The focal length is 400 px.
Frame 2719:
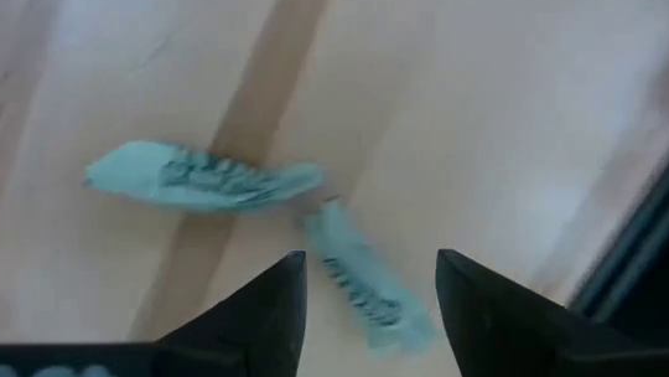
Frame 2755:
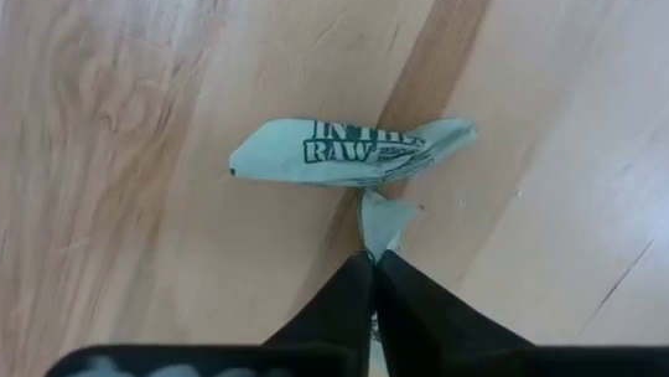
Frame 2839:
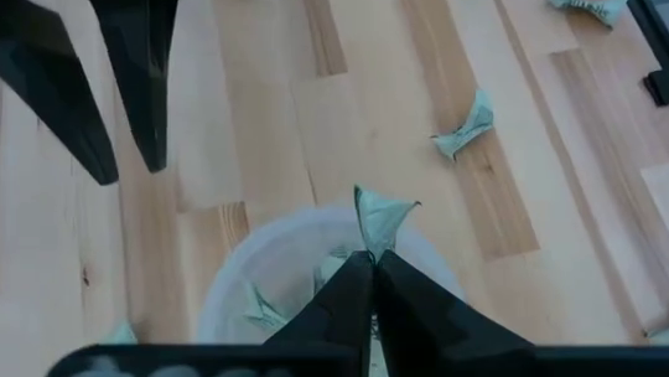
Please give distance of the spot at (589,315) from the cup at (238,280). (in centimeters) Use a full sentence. In the real scene, the spot at (589,315) and the cup at (238,280) are separated by 21.1 cm, point to point.
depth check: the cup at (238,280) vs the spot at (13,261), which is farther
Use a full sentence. Of the pair the cup at (238,280) and the spot at (13,261), the one farther out is the spot at (13,261).
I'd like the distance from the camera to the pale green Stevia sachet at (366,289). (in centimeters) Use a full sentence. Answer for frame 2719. The camera depth at the pale green Stevia sachet at (366,289) is 13.1 cm.
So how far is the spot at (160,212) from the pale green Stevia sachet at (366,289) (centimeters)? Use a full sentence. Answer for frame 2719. distance from the spot at (160,212) to the pale green Stevia sachet at (366,289) is roughly 6.8 cm
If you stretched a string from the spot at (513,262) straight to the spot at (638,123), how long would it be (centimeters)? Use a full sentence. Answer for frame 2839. The real-world distance between the spot at (513,262) and the spot at (638,123) is approximately 14.3 cm.
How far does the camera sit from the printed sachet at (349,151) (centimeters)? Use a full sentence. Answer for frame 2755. The estimated depth of the printed sachet at (349,151) from the camera is 10.2 cm.
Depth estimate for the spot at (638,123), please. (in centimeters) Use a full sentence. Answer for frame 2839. The estimated depth of the spot at (638,123) from the camera is 28.1 cm.
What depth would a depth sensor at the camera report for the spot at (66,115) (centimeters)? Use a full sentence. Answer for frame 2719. The spot at (66,115) sits 10.4 cm from the camera.
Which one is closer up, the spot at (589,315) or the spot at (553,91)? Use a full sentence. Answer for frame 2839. Out of the spot at (589,315) and the spot at (553,91), closest to the camera is the spot at (589,315).
